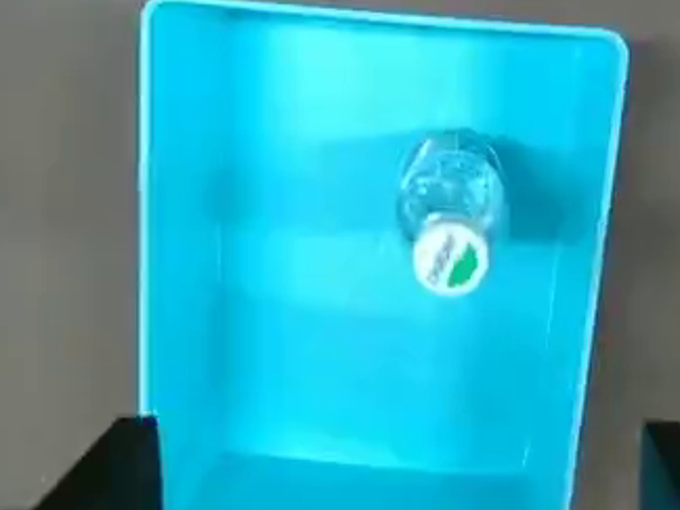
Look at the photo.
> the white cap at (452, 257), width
31mm
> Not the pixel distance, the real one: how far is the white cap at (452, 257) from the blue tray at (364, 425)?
258mm
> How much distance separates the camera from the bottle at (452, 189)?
403mm
